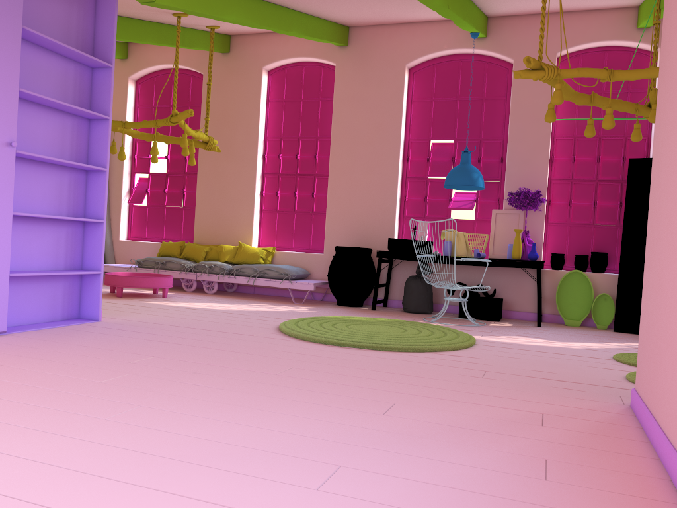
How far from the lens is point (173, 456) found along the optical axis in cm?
222

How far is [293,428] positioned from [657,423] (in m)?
1.68

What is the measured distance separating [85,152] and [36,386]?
9.72ft

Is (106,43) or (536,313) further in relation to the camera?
(536,313)

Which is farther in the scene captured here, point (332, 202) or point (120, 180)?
point (120, 180)

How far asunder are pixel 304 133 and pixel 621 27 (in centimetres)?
463

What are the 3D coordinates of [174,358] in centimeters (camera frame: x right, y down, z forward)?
(-111, 66, 399)

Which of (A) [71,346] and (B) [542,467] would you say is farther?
(A) [71,346]

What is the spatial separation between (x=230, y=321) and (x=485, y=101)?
193 inches

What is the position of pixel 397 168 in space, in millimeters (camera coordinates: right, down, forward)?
(862, -1346, 8540)

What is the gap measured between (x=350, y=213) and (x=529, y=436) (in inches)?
247

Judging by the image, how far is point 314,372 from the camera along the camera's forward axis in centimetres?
385

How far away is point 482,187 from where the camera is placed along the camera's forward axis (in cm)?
742

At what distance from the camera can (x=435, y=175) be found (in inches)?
333

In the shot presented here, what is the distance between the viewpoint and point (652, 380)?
9.54 ft

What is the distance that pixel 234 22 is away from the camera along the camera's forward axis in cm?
593

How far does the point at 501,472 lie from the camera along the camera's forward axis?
226 centimetres

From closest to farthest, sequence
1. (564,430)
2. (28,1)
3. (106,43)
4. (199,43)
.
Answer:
(564,430) → (28,1) → (106,43) → (199,43)

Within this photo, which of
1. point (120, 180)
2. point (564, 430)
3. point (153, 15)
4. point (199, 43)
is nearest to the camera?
point (564, 430)

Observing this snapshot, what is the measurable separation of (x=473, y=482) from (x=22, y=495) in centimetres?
151

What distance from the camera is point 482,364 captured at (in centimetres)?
448

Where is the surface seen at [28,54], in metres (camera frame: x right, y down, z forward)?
(-2.52, -1.67, 4.76)

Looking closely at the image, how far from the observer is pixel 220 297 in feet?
27.6
